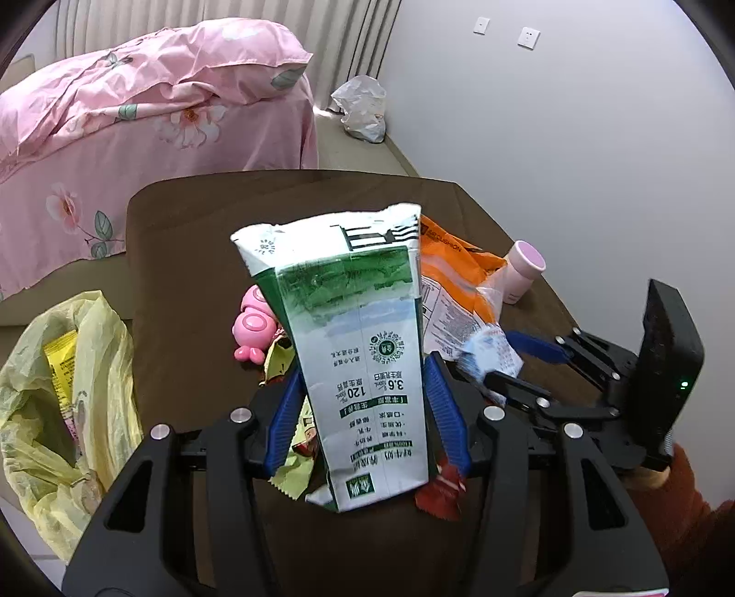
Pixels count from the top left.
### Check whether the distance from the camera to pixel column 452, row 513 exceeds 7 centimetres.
yes

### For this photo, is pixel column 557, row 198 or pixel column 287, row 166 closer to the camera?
pixel column 287, row 166

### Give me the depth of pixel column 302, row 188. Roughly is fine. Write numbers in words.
thirty-four centimetres

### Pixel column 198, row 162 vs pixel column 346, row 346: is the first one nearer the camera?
no

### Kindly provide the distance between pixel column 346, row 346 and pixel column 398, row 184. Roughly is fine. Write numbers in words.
thirty-eight centimetres

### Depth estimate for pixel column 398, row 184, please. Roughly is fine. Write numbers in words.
forty-three centimetres

